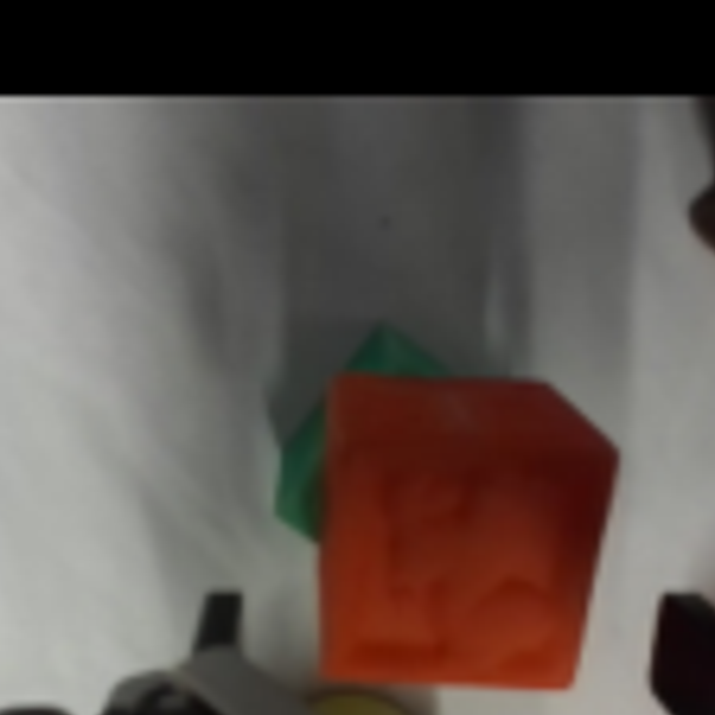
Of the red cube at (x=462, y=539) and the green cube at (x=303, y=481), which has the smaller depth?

red cube

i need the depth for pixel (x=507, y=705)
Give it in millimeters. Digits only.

277

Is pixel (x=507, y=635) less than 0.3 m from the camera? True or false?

true

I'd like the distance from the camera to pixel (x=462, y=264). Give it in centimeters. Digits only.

24.5

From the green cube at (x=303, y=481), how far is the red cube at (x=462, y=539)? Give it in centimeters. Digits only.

6.7

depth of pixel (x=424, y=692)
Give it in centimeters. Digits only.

27.4

